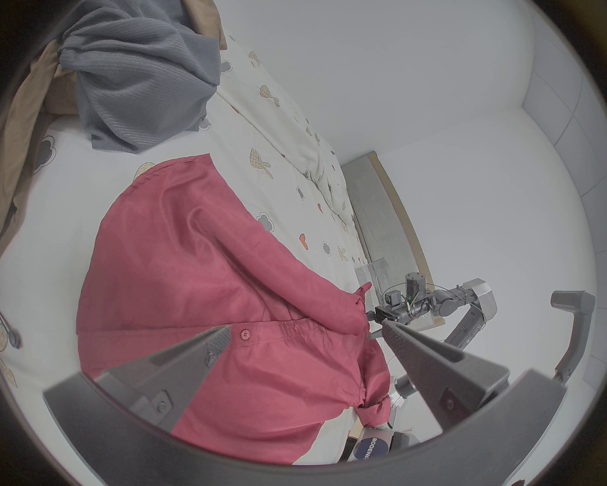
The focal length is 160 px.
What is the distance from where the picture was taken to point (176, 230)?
0.437 feet

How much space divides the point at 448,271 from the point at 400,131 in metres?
1.208

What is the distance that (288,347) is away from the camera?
0.721 ft

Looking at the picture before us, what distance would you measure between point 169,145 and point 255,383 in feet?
1.053

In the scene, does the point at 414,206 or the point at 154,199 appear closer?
the point at 154,199

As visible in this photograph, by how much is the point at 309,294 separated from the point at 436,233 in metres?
1.330

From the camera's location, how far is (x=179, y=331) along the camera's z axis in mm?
111

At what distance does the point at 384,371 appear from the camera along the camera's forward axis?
36.7cm

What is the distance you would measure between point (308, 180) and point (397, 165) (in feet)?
3.862

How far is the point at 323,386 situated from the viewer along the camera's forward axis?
0.787 feet

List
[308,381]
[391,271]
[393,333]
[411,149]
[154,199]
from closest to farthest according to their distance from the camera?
[393,333] → [154,199] → [308,381] → [391,271] → [411,149]

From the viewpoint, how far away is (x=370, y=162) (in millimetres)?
1316

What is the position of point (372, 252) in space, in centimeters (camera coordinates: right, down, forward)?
(51.4, 6.4, 117.3)

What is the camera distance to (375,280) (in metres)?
0.706

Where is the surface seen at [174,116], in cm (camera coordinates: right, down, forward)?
(-15.7, -15.4, 13.4)

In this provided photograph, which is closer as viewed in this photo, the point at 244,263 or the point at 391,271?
the point at 244,263

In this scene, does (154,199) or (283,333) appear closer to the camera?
(154,199)

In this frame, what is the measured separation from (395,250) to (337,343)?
38.56 inches

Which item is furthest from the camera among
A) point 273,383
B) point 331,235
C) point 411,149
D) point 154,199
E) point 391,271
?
point 411,149

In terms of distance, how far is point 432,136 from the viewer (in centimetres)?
116.3

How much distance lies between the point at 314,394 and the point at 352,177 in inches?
58.62

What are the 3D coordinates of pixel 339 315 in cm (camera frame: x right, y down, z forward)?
(7.5, 15.1, 32.1)

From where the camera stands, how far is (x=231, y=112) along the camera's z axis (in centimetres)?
32.4
